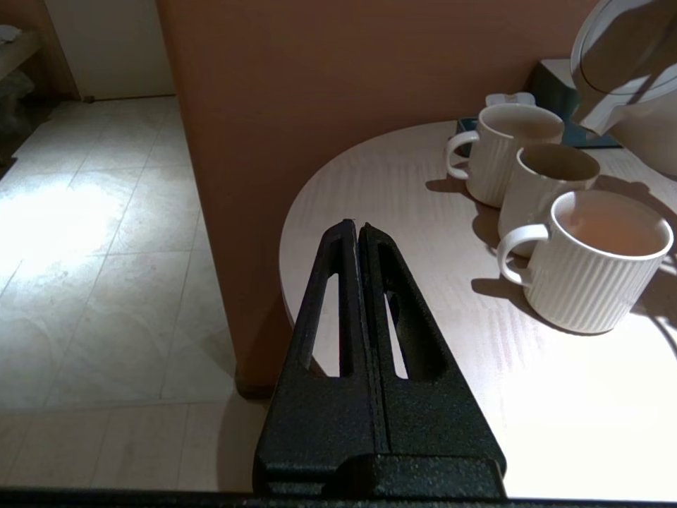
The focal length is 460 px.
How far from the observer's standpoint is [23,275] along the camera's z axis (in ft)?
4.853

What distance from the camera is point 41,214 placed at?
5.654ft

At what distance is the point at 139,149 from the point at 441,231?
195.4 cm

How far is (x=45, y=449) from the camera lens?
41.34 inches

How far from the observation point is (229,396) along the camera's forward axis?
1.157m

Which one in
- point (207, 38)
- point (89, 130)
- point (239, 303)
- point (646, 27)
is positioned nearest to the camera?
point (646, 27)

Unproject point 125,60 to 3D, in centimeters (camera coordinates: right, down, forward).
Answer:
(-118.4, -107.3, 250.0)

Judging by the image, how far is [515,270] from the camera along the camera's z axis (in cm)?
42.2

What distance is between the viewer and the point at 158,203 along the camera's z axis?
1.781 m

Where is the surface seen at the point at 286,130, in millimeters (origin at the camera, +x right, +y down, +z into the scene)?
(-81, -191, 710)

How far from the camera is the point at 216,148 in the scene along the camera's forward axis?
712 mm

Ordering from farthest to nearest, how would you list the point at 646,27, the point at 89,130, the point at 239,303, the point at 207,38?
the point at 89,130 > the point at 239,303 > the point at 207,38 > the point at 646,27

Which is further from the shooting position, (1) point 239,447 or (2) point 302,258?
(1) point 239,447

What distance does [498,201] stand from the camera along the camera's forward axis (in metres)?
0.544

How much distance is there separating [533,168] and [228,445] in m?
0.920

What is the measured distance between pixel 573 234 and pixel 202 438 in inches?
37.60

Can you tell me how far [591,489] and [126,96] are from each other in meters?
2.896

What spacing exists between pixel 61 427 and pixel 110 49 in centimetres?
213.5

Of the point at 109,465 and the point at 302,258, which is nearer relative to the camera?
the point at 302,258

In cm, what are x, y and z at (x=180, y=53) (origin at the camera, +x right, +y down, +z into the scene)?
(-21.3, -26.9, 61.2)

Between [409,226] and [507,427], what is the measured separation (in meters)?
0.246

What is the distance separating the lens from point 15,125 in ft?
7.065

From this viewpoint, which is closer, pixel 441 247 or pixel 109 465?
pixel 441 247
